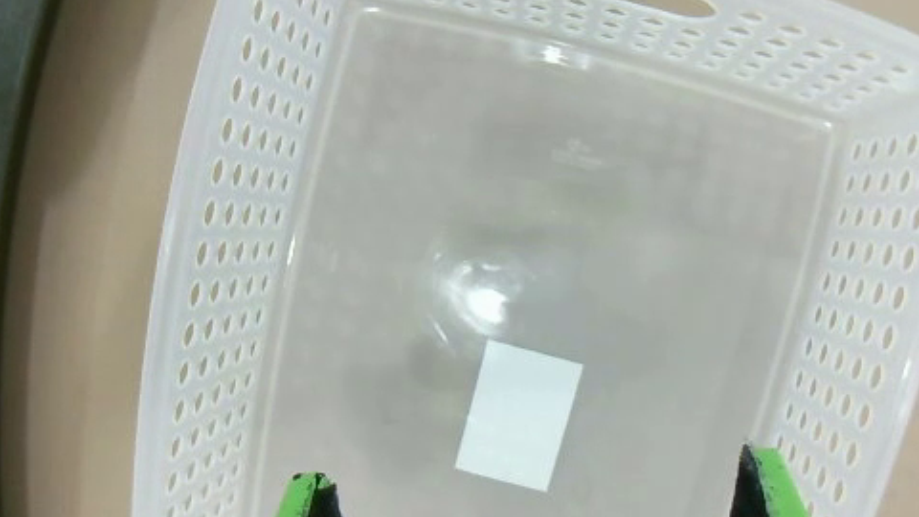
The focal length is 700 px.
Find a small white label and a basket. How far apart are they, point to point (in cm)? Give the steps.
Small white label: pixel (521, 403), depth ≈ 25.4 cm
Basket: pixel (556, 207), depth ≈ 24.4 cm
Gap across the image ≈ 7.1 cm
Depth gap = 25.4 − 24.4 = 1.0 cm
Distance = √(gap across the image² + depth gap²) = √(7.1² + 1.0²) = 7.2 cm
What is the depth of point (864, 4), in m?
0.233
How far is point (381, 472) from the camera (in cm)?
25.8
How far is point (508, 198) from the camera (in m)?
0.244
